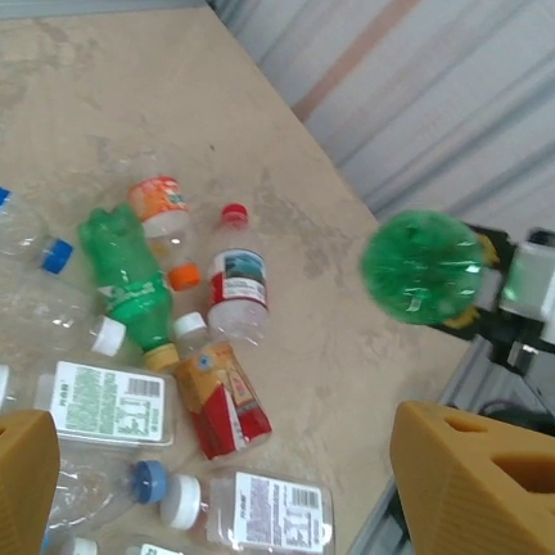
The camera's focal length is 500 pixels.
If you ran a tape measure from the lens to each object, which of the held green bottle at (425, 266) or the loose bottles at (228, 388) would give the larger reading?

the loose bottles

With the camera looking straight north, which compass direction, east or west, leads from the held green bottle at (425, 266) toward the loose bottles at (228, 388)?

west

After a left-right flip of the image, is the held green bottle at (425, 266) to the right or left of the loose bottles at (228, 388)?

left

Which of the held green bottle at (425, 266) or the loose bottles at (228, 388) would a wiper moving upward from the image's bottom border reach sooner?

the loose bottles

